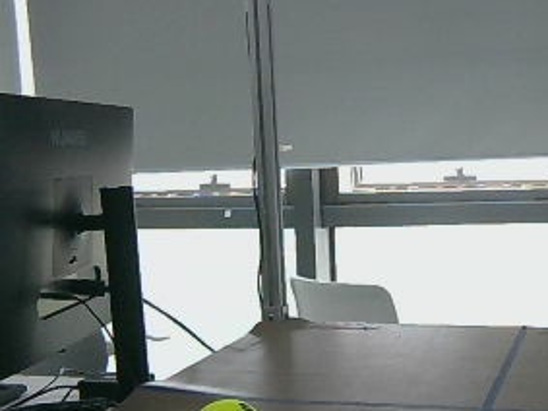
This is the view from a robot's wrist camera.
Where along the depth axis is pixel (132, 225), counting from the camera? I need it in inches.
Estimated at 46.2in.
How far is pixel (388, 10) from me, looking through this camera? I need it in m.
That's 2.543m.
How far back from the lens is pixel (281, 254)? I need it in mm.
Its depth is about 1407mm.
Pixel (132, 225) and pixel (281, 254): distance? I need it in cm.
Roughly 30.4cm in a straight line.
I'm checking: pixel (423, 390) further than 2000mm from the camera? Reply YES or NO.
NO
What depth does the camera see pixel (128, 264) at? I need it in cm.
Roughly 116.5cm from the viewpoint.
